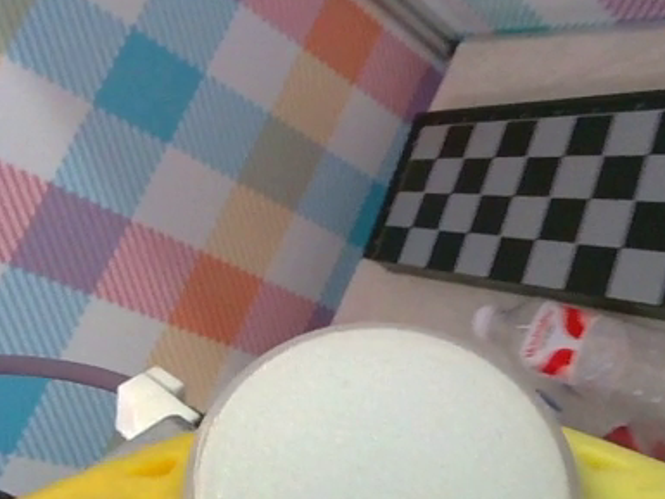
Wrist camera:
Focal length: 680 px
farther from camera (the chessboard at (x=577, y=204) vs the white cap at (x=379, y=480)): The chessboard.
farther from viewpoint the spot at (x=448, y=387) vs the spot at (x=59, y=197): The spot at (x=59, y=197).
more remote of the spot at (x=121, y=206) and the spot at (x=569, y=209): The spot at (x=121, y=206).
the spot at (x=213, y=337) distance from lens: 79.2 centimeters.
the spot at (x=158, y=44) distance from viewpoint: 69.4 centimeters.
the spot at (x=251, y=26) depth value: 74.4 centimeters.
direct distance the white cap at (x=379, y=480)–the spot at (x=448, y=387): 1.3 centimeters.
